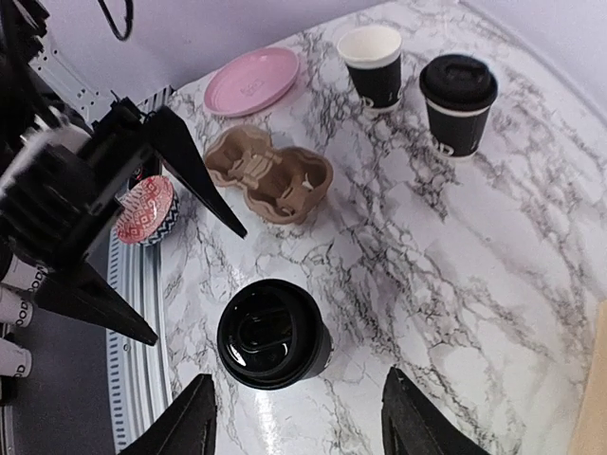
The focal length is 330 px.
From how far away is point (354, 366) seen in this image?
1.024ft

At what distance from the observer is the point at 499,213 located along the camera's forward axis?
0.33 metres

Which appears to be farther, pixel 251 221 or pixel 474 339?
pixel 251 221

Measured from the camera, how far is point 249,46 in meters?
0.69

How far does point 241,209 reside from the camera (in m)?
0.46

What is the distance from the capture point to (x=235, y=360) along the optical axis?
0.23 m

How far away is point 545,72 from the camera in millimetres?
395

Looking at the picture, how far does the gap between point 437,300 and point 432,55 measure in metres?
0.42

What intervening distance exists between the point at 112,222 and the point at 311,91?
0.43m

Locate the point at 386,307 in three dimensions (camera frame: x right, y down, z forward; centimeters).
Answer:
(9.6, 8.7, 33.1)

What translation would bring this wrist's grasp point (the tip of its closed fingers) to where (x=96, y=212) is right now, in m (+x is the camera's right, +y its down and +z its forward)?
(-0.109, -0.059, 0.061)

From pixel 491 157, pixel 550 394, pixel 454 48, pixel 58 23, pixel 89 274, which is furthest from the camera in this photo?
pixel 58 23

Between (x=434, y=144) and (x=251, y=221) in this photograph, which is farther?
(x=251, y=221)

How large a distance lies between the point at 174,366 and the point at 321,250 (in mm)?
241

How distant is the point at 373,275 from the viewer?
0.35 metres

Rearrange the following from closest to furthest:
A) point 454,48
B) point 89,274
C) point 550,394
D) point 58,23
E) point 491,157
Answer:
1. point 89,274
2. point 550,394
3. point 491,157
4. point 454,48
5. point 58,23

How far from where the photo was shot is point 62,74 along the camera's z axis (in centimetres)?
37.2

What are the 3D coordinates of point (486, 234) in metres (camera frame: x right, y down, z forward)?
(0.215, 0.011, 0.327)

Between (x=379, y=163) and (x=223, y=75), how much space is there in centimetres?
40.9

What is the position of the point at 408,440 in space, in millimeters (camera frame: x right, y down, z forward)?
(31, 59, 73)

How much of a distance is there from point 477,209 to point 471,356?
16.8 cm

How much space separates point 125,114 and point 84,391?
1.577 ft

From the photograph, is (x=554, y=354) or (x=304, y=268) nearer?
(x=554, y=354)

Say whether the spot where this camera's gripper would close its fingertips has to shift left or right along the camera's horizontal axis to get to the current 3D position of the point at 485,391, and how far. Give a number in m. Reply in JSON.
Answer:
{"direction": "right", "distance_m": 0.184}

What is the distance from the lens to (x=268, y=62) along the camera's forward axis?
1.999ft

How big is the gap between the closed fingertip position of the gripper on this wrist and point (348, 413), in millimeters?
246

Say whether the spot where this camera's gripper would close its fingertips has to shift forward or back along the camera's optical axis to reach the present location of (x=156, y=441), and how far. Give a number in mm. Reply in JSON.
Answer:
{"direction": "back", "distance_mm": 37}
